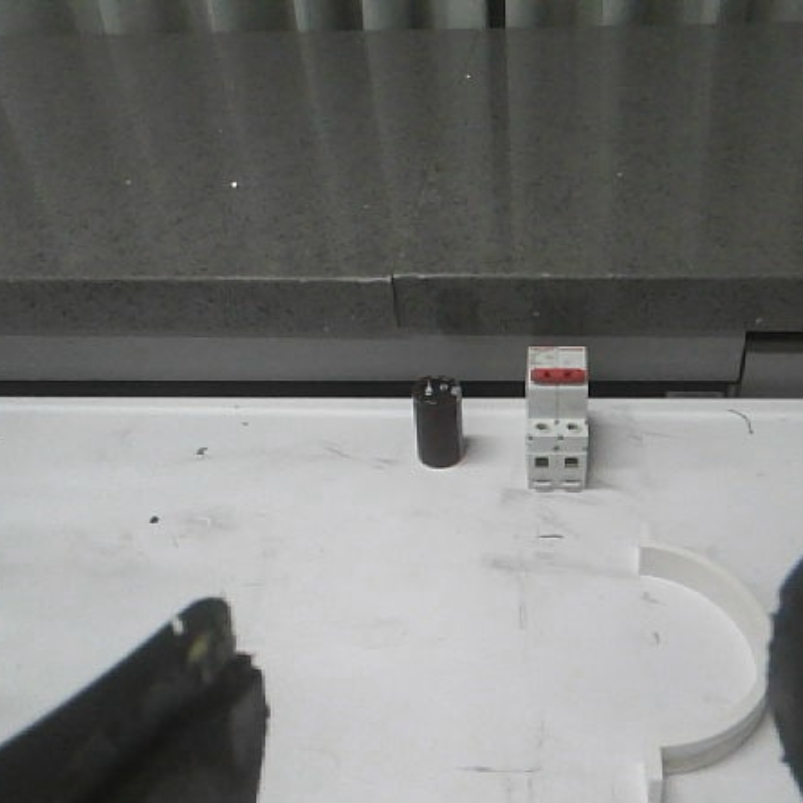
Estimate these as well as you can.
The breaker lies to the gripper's right.
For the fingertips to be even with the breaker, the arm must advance 0.39 metres.
